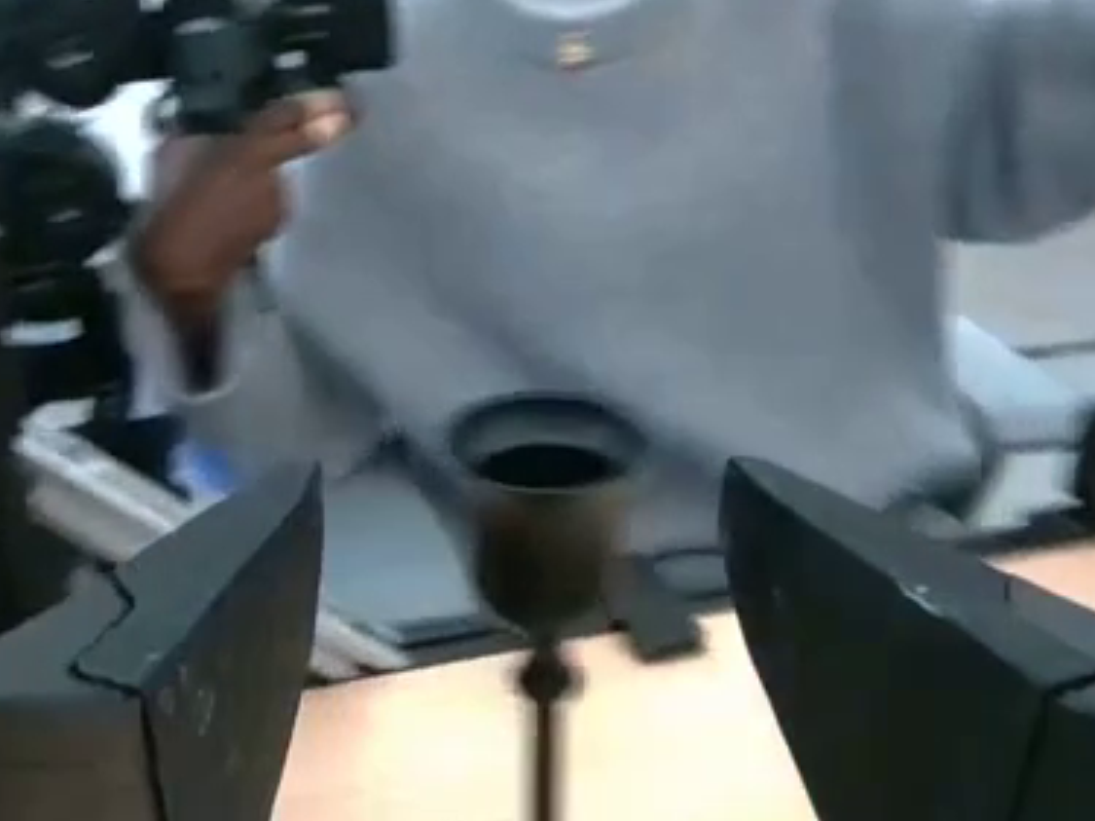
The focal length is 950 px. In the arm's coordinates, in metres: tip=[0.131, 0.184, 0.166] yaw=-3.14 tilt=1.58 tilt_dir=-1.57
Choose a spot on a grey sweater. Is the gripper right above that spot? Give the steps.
Grey sweater: pixel (643, 226)
Where the gripper would land: below the image
Gap right in the image ≈ 0.097 m
Gap up in the image ≈ 0.364 m
Image right, in the arm's axes = (cos(yaw), sin(yaw)) = (cos(-3.14), sin(-3.14)) = (-1.000, -0.002)
Image up, in the arm's axes = (-sin(yaw), cos(yaw)) = (0.002, -1.000)
Move = gap right × image right + gap up × image up = 0.097 × (-1.000, -0.002) + 0.364 × (0.002, -1.000) = (-0.096, -0.364) m
Target = tip + move = (0.131, 0.184) + (-0.096, -0.364) = (0.035, -0.180) m
Length of the move = √((-0.096)² + (-0.364)²) = 0.376 m
Lined up (within 0.02 m)? 0.376 ≥ 0.02, so no
